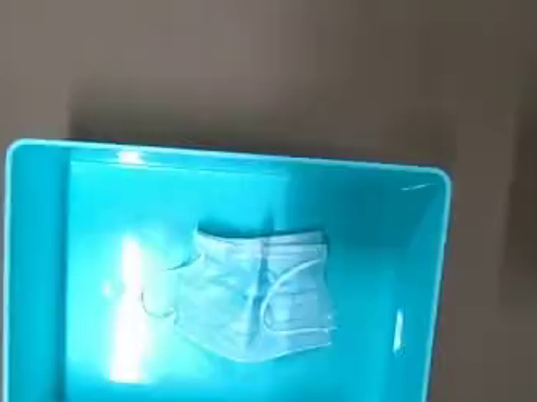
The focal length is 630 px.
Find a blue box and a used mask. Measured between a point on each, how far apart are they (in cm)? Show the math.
Blue box: at (106, 385), depth ≈ 57.3 cm
Used mask: at (253, 296), depth ≈ 55.3 cm
Gap in the image plane ≈ 15.7 cm
Depth gap = 57.3 − 55.3 = 2.0 cm
Straight-line distance = √(gap in the image plane² + depth gap²) = √(15.7² + 2.0²) = 15.8 cm
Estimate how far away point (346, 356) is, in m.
0.572
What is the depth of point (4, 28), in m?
0.524
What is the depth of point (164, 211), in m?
0.549
